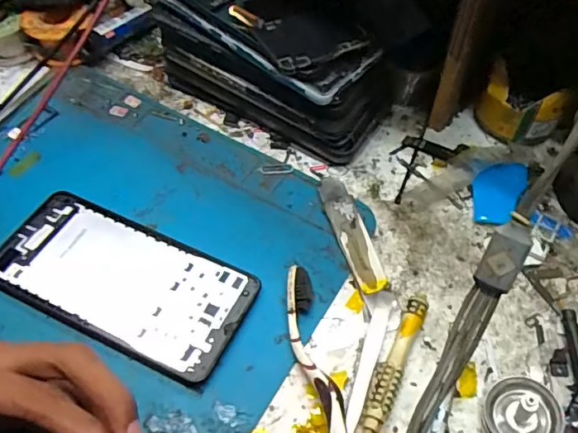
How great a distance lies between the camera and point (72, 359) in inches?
9.10

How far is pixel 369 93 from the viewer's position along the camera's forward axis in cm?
37.5

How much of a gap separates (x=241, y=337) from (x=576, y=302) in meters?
0.216

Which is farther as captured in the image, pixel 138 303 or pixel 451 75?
pixel 451 75

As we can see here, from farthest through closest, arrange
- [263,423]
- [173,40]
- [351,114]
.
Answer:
[173,40] > [351,114] > [263,423]

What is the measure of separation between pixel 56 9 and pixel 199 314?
0.300 m

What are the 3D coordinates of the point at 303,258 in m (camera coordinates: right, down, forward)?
(0.010, 0.028, 0.343)

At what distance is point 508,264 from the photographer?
0.695 ft

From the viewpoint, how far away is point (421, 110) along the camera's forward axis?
41.5 cm

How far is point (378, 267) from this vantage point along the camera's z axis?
0.337 m

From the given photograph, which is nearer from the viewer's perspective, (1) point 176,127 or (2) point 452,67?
(2) point 452,67

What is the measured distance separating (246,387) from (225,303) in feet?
0.171

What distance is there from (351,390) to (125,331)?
0.137 m

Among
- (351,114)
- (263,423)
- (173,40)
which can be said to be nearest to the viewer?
(263,423)

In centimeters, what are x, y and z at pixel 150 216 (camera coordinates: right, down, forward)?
(-9.7, 0.0, 37.1)

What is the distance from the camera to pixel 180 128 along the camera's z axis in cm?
41.4

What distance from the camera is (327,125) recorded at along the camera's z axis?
36.3 cm

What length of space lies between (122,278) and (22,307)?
0.197ft

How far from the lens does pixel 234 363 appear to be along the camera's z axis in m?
0.303

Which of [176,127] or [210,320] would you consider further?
[176,127]

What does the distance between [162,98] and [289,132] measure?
0.392 feet

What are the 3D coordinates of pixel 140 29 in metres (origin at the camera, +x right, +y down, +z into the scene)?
(-0.133, -0.168, 0.473)

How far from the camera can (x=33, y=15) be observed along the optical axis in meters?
0.445
